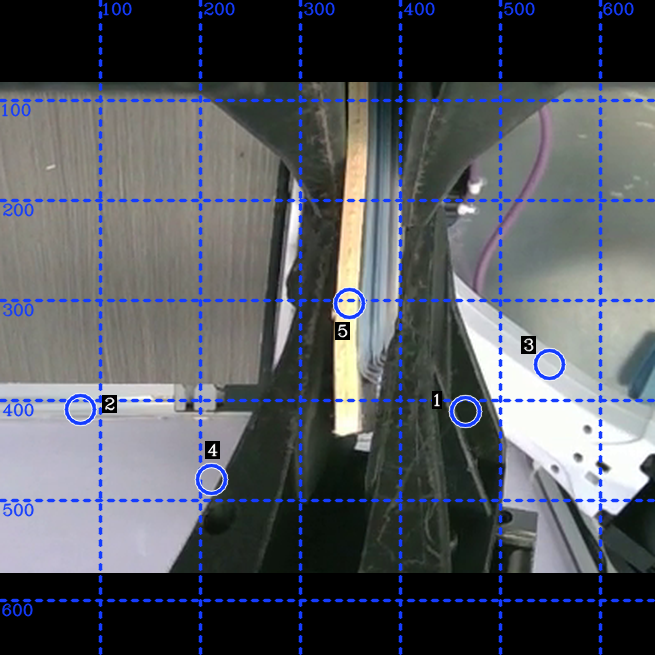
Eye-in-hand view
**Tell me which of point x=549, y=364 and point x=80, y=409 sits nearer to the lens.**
point x=549, y=364

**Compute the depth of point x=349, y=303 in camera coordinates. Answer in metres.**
approx. 0.131 metres

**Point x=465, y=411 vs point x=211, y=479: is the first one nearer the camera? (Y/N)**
Y

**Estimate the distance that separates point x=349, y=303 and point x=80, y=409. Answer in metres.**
approx. 0.642 metres

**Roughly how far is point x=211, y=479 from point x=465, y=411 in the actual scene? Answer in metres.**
approx. 0.568 metres

